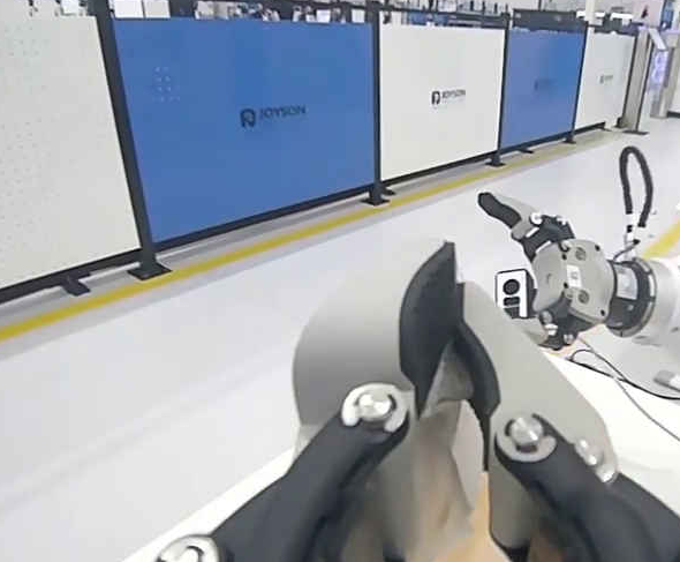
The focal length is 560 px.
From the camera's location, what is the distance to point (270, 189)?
9.602 feet

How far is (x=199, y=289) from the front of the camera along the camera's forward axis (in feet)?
8.071

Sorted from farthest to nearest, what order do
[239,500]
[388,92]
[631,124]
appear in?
[631,124] > [388,92] > [239,500]

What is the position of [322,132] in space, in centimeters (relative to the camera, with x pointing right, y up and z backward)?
(-8.8, 79.4, -301.7)

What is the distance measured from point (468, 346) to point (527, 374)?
0.051 ft

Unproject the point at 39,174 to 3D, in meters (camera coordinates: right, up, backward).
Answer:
(-1.084, 0.387, -2.225)

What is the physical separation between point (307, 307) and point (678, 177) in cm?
313.1

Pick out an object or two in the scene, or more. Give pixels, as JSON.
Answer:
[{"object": "crumpled tape strip", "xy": [435, 432]}]

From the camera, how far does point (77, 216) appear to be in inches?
92.94

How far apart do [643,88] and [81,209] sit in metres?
5.119

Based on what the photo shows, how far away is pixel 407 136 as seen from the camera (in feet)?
11.342

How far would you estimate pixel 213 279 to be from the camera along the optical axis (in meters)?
2.535

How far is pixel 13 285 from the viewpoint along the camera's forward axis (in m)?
2.290

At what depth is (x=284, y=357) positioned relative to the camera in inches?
77.31

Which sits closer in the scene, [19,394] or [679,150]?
[19,394]

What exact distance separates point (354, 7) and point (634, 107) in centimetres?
364.7

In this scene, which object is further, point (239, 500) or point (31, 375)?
point (31, 375)

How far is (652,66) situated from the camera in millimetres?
5114
